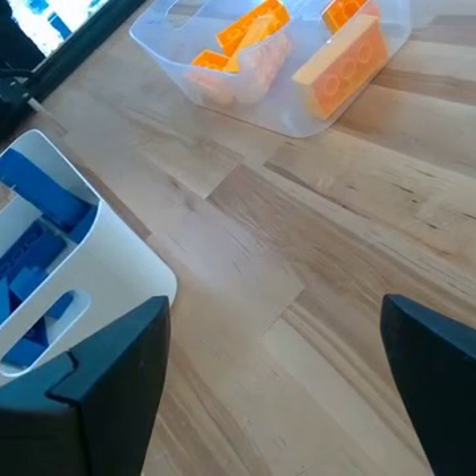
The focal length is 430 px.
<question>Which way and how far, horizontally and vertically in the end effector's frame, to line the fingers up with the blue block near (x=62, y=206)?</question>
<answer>Left: 148 mm / down: 39 mm.</answer>
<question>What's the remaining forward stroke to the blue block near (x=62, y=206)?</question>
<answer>228 mm.</answer>
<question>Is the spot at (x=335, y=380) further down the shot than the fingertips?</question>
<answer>Yes.</answer>
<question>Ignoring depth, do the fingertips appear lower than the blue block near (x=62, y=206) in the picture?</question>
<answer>Yes.</answer>
